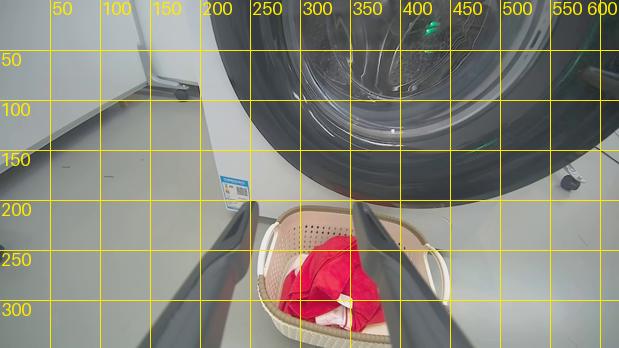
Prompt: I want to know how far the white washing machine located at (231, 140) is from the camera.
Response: 44.5 centimetres.

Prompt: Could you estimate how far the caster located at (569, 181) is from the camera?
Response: 78.4 centimetres.

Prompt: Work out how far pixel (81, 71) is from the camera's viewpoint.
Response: 68.1 centimetres.

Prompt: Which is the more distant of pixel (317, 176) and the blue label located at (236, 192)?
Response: The blue label located at (236, 192).

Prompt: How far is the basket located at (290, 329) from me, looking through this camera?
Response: 31.1 centimetres.

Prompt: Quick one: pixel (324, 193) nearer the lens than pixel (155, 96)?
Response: Yes.

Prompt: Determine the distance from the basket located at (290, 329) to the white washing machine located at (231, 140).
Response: 31.9 centimetres.

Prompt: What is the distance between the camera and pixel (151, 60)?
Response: 83.5 centimetres.

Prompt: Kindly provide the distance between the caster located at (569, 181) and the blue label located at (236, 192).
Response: 108.6 centimetres.

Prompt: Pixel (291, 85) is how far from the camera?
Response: 35.9 centimetres.

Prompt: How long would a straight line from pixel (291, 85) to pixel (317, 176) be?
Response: 14.7 centimetres.

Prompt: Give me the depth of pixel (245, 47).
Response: 31.2 centimetres.

